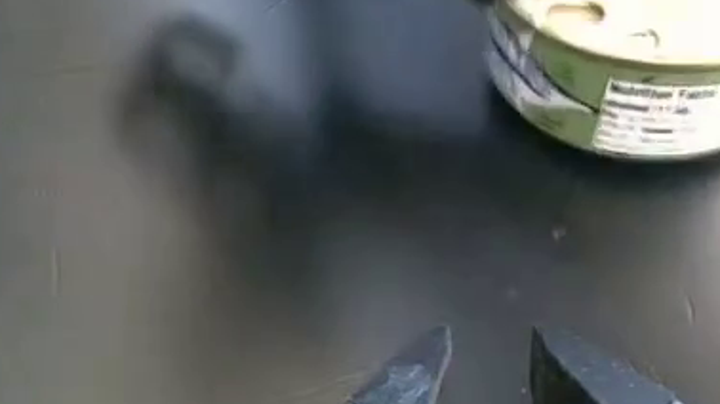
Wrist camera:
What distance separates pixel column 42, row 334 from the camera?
Roughly 5.6 in.
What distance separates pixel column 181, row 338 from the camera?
Roughly 5.4 in.
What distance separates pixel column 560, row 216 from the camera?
Roughly 5.9 in.
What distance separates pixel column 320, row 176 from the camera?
Roughly 6.5 in.
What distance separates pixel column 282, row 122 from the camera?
Roughly 7.0 in.
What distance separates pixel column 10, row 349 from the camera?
Roughly 5.5 in.
